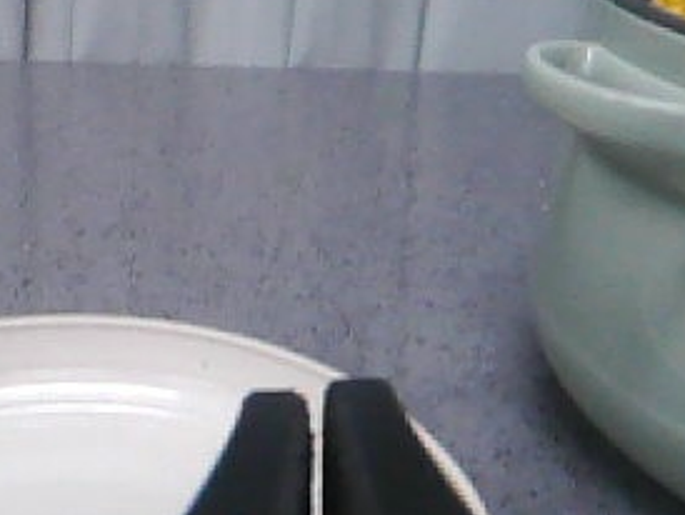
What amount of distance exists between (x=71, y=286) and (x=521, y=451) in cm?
17.7

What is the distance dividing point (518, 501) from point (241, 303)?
14.0 cm

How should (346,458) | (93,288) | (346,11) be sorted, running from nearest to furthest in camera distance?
(346,458)
(93,288)
(346,11)

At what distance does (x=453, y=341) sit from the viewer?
17.28 inches

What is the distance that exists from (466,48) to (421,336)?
379 millimetres

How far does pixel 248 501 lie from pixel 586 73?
10.29 inches

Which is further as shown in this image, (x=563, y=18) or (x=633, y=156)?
(x=563, y=18)

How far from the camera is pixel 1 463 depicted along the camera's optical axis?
330 mm

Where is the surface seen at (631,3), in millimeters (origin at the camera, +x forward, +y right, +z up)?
(328, 77, 68)

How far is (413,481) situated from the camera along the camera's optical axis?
0.10 m

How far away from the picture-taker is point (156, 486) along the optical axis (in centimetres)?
32.9

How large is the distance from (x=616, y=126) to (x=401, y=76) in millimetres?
478

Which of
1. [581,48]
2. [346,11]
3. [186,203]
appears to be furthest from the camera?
[346,11]

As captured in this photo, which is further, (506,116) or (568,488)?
(506,116)

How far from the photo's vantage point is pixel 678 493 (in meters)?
0.34

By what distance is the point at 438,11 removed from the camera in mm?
766

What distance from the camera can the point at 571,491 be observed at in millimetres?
360

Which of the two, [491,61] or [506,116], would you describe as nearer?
[506,116]

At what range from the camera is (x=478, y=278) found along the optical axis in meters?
0.49

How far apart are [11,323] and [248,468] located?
0.28 metres

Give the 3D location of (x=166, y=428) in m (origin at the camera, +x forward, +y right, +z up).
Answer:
(0.348, -0.049, -0.047)

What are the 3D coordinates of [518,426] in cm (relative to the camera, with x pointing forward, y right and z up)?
(39.0, 5.4, -5.2)

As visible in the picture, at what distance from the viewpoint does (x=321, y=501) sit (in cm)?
10.2
